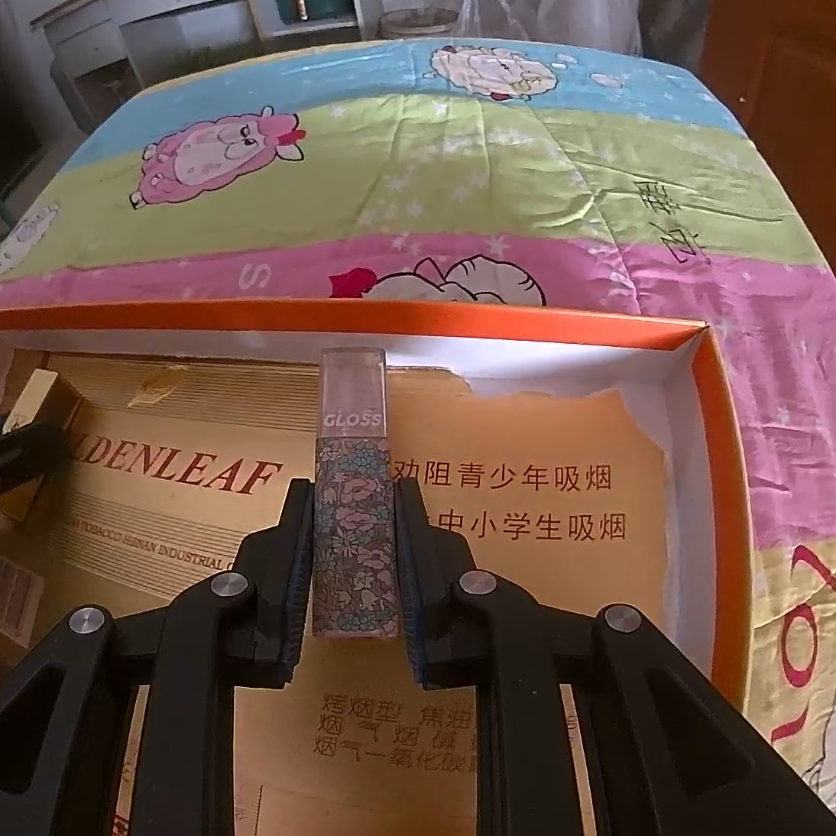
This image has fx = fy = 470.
Question: The floral lip gloss tube located at 352,459: how wide? Roughly is fine.
Answer: around 2cm

